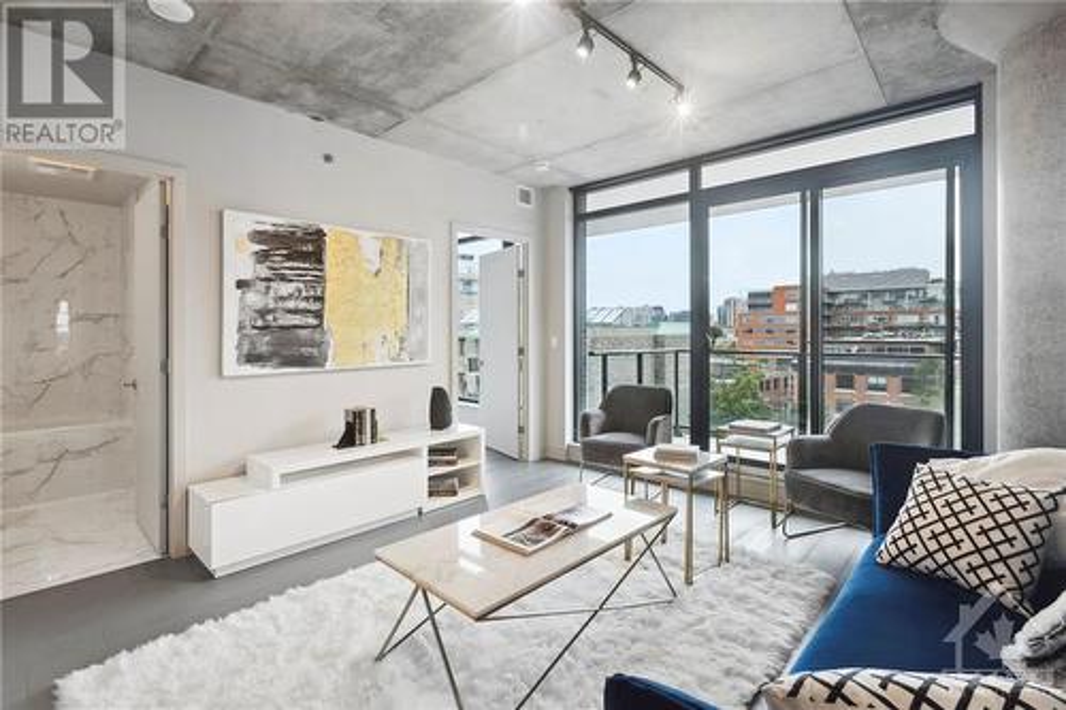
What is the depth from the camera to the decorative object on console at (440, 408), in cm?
403.5
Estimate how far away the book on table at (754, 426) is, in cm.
363.2
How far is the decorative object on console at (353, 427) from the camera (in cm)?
353.5
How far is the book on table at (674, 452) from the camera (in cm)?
293.2
